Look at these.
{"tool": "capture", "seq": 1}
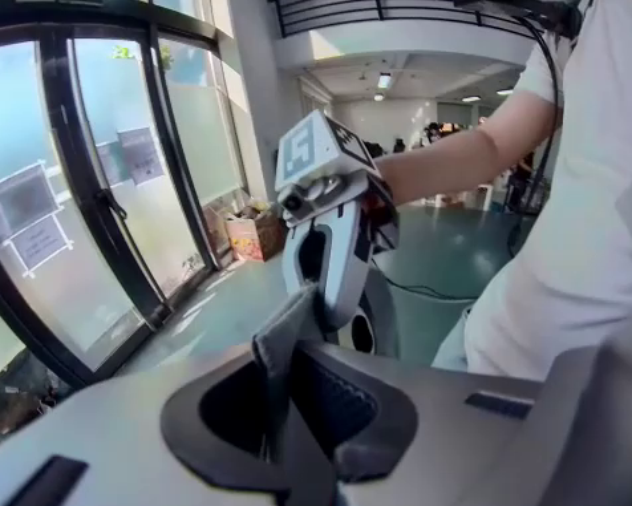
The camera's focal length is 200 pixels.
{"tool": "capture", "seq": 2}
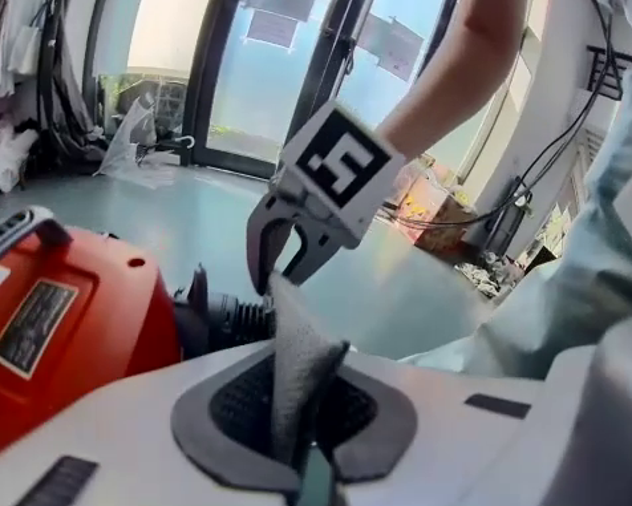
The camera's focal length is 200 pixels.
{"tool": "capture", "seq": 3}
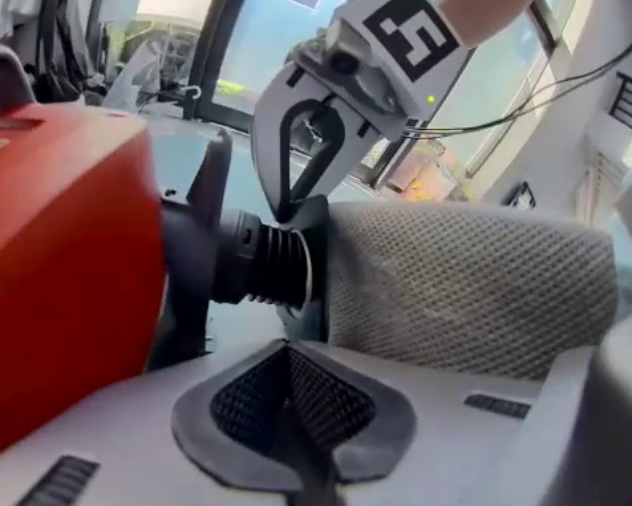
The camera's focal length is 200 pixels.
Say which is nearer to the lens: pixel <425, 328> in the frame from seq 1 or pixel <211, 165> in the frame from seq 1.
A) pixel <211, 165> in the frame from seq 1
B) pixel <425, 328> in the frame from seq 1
B)
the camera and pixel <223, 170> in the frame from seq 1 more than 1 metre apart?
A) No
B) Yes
B)
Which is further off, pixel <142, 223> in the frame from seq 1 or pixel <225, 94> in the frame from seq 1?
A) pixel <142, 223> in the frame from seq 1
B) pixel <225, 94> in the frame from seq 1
B)
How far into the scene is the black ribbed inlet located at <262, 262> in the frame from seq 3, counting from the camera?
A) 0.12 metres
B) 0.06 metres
A)
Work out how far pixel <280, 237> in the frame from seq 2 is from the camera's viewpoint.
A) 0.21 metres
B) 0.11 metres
A)
